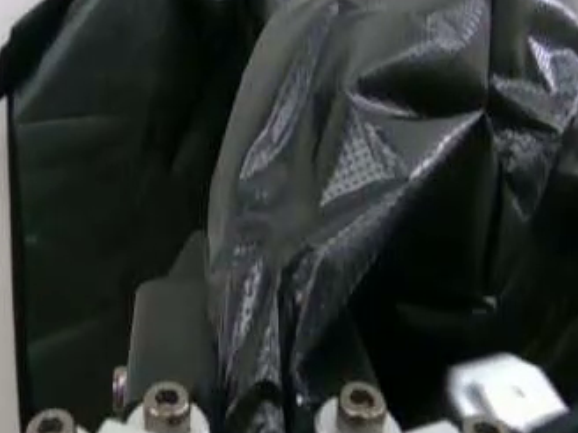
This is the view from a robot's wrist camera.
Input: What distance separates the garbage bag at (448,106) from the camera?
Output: It's 121 millimeters away.
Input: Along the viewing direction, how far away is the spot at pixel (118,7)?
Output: Looks like 411 millimeters.
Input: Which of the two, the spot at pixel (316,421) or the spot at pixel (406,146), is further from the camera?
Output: The spot at pixel (406,146), I'd say.
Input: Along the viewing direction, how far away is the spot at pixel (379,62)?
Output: 119 millimeters, roughly.
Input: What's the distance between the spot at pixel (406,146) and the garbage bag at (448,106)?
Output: About 14 millimeters, straight-line.
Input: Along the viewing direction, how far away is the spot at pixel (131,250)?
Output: About 458 millimeters.
